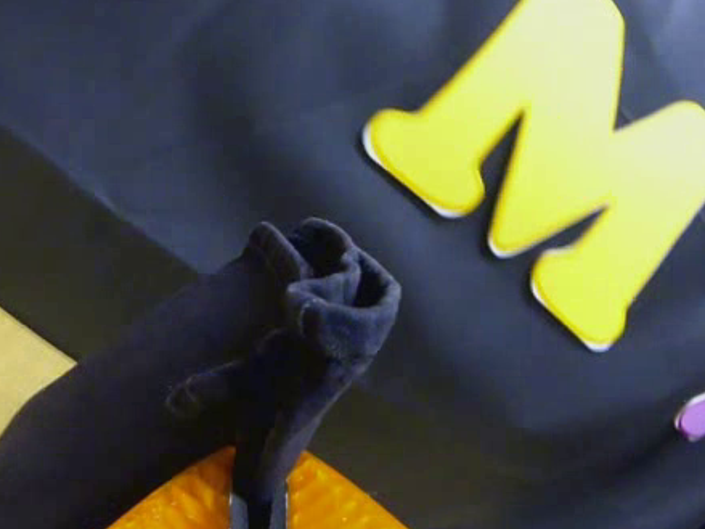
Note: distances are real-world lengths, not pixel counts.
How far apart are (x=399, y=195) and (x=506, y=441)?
0.318 meters

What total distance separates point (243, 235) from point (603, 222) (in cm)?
32.8

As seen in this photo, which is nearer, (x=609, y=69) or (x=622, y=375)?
(x=609, y=69)

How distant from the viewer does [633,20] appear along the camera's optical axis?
1.315ft

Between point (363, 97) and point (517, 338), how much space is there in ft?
0.938

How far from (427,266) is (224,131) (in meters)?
0.201

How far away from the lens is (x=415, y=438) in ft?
1.594

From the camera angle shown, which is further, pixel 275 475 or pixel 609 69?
pixel 609 69

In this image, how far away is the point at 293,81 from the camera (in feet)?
1.167

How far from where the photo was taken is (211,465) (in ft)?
0.406

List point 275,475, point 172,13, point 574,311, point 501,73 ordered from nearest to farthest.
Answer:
point 275,475, point 172,13, point 501,73, point 574,311

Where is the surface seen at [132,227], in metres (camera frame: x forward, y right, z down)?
(0.355, -0.163, -0.031)

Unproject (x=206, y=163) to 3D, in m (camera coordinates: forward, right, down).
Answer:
(0.357, -0.106, -0.084)

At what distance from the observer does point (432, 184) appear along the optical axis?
0.398m

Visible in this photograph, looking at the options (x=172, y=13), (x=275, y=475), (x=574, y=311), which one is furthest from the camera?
(x=574, y=311)

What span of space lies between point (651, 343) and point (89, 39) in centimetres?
62.4

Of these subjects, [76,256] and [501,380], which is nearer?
[76,256]

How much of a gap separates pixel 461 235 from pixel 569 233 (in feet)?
0.363

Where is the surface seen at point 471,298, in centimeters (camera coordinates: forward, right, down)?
(43.9, 10.4, 3.4)

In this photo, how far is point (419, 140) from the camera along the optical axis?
386 millimetres

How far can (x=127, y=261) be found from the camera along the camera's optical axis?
36.4cm

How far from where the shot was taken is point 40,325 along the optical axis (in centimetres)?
38.7

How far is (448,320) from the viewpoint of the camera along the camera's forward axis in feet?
1.442
